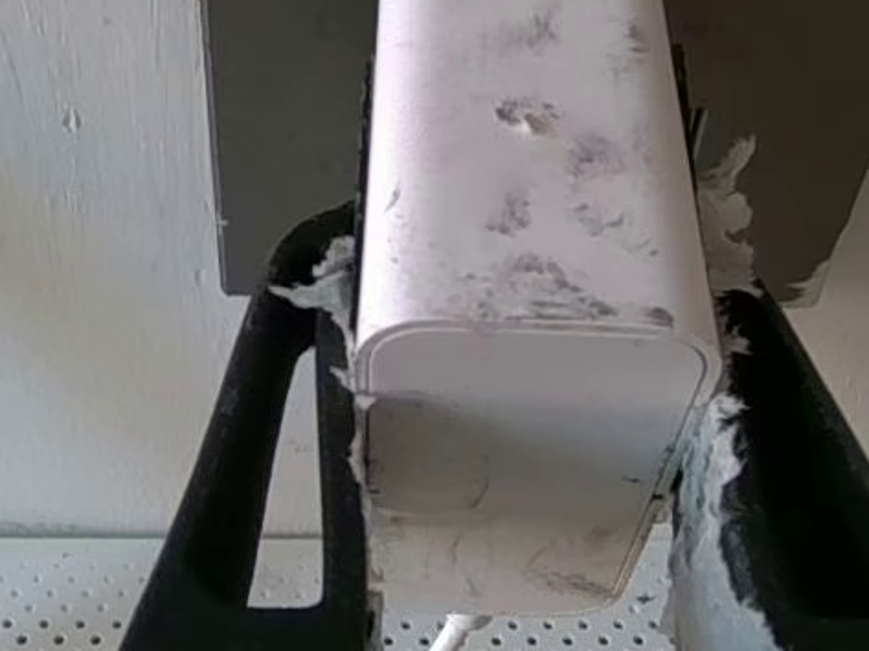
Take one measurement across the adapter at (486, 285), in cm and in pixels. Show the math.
Real span ≈ 2.9 cm
Edges: (352, 299), (703, 263)
Span in the image = √((703 - 352)² + (299 - 263)²) = 353 px
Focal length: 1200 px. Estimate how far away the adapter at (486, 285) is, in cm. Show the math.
Depth = focal length × real span / span in the image = 1200 × 2.9 / 353 = 9.9 cm
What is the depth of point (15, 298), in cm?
18.6
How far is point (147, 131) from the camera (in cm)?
16.5
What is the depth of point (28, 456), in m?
0.21
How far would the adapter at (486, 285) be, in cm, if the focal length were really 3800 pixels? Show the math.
Depth = focal length × real span / span in the image = 3800 × 2.9 / 353 = 31.2 cm
